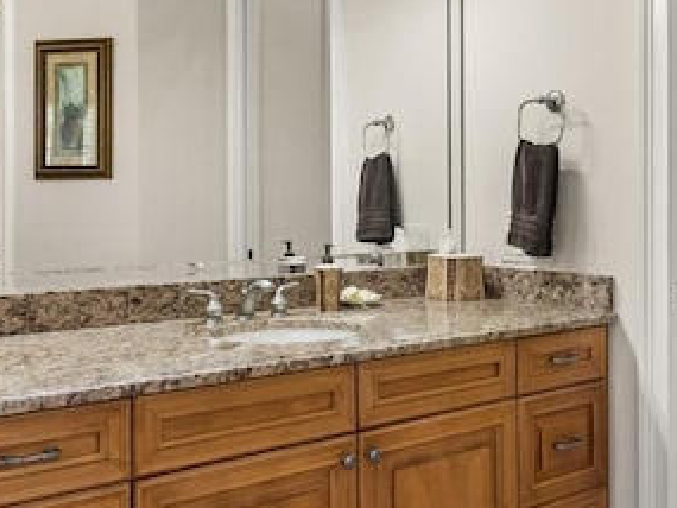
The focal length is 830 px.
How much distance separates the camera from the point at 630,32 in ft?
7.36

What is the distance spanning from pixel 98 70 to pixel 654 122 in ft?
4.81

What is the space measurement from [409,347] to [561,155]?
913mm

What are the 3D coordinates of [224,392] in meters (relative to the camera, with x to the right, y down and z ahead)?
(-0.22, 0.26, 1.60)

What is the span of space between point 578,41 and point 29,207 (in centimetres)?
158

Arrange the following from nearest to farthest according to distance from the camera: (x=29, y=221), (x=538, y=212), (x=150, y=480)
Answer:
1. (x=150, y=480)
2. (x=29, y=221)
3. (x=538, y=212)

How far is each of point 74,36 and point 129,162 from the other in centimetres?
35

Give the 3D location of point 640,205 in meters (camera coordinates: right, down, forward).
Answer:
(0.81, -0.13, 2.25)

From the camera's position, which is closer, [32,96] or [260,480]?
[260,480]

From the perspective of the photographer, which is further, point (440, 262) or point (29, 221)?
point (440, 262)

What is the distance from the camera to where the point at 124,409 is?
1471 mm

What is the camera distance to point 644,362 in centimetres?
229

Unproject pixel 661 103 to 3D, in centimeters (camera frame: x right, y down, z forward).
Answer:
(84, -40, 219)

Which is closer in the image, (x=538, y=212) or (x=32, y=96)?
(x=32, y=96)

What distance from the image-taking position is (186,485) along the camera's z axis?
1551 mm

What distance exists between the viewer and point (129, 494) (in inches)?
58.4

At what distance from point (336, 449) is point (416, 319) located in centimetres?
57

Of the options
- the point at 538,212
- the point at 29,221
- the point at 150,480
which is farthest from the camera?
the point at 538,212

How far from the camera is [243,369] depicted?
1602 millimetres

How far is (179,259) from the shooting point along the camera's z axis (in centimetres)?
227

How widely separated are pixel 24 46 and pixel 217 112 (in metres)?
0.55

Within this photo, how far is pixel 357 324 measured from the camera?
2195 millimetres

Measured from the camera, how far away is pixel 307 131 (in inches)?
102
